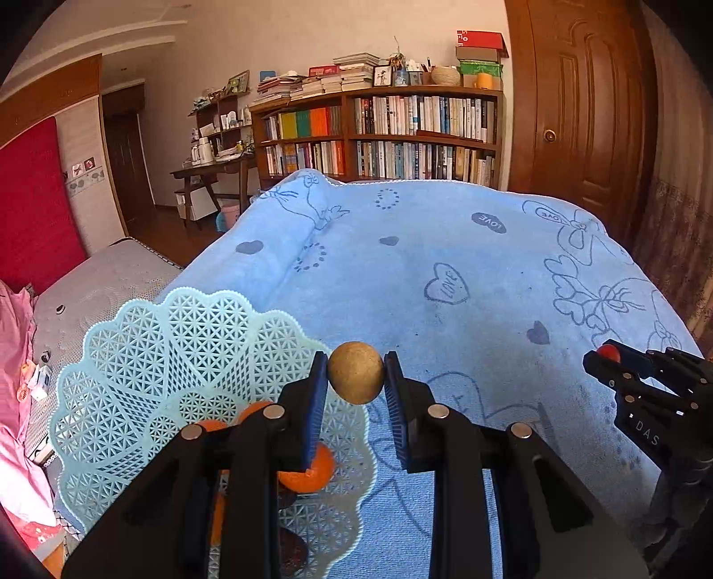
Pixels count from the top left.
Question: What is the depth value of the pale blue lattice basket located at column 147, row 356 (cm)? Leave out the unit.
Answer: 16.2

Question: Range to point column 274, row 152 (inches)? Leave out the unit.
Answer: 68.6

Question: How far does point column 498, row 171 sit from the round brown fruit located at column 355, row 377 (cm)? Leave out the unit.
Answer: 126.9

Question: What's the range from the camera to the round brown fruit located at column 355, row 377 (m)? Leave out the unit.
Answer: 0.108

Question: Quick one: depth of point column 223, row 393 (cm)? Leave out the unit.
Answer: 18.5

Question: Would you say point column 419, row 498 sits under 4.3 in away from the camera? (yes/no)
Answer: No

